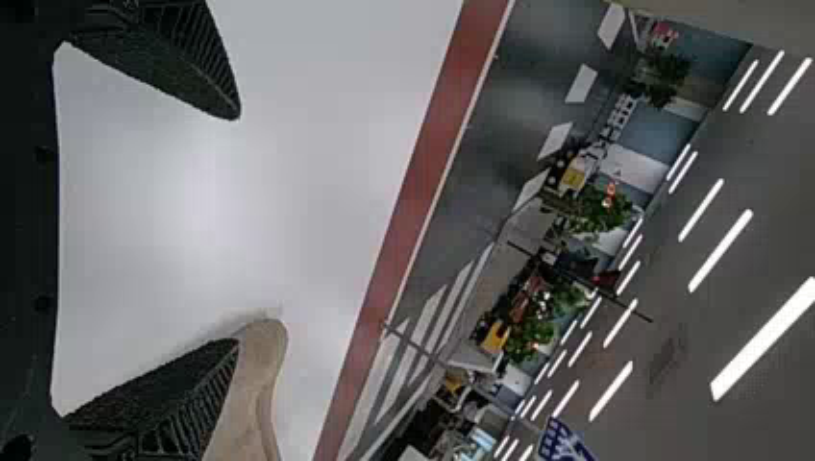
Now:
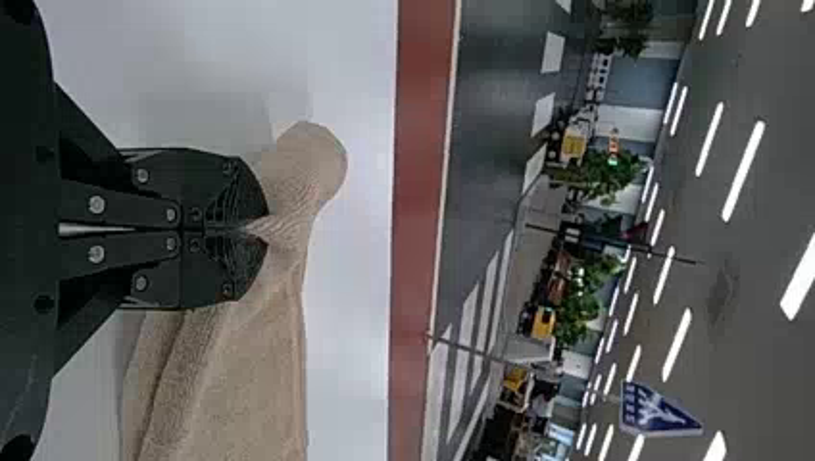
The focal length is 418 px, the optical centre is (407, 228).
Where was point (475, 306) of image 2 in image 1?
[437, 305]
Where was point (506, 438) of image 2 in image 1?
[430, 432]
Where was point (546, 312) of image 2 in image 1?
[503, 326]
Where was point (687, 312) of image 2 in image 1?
[629, 364]
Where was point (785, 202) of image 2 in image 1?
[745, 292]
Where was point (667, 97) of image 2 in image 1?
[677, 155]
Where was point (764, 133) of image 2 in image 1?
[749, 222]
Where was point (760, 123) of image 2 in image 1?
[748, 212]
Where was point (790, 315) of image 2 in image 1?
[716, 397]
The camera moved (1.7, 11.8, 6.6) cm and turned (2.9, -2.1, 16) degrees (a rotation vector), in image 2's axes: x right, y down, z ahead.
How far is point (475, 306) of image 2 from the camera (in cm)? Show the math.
Same point in image 1: (437, 305)
Lens distortion: small
Corrected for the turn = (437, 305) rotated by (-2.9, 2.1, -16) degrees = (476, 314)
Shift in y = 314 − 306 = 8 px, too small to triangulate
Depth ≈ 530.3 cm
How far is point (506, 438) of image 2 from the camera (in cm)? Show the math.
Same point in image 1: (430, 432)
Lens distortion: small
Corrected for the turn = (430, 432) rotated by (-2.9, 2.1, -16) degrees = (506, 443)
Shift in y = 443 − 438 = 5 px, too small to triangulate
Depth ≈ 851.6 cm
